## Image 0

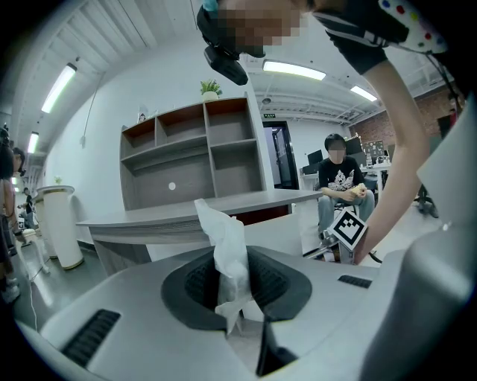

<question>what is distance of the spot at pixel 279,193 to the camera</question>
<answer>37.8 centimeters</answer>
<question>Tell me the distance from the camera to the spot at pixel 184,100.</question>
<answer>64.8 centimeters</answer>
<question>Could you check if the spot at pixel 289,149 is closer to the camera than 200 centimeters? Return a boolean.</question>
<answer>false</answer>
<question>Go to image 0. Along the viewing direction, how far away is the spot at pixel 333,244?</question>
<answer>17.7 centimeters</answer>
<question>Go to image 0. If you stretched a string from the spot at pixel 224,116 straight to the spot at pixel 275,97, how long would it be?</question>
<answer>266.3 centimeters</answer>
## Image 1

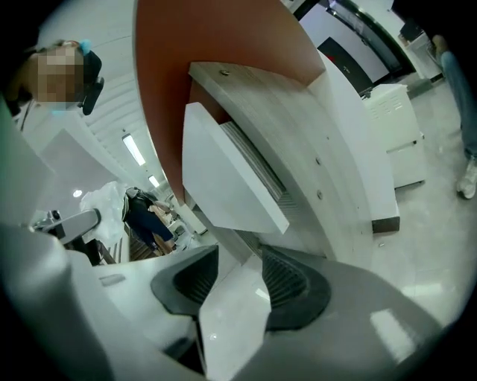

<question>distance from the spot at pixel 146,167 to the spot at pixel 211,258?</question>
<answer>409.7 centimeters</answer>
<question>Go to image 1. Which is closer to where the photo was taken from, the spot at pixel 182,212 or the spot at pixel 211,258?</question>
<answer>the spot at pixel 211,258</answer>
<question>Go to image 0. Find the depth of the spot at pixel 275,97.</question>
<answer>228.2 centimeters</answer>
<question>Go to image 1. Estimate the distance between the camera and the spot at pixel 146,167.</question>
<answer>293.3 centimeters</answer>
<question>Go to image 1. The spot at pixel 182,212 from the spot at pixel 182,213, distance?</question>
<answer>3.5 centimeters</answer>
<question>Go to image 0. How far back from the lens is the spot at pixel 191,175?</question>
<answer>67.9 centimeters</answer>
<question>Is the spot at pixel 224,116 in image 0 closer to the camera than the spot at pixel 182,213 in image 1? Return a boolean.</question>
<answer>true</answer>
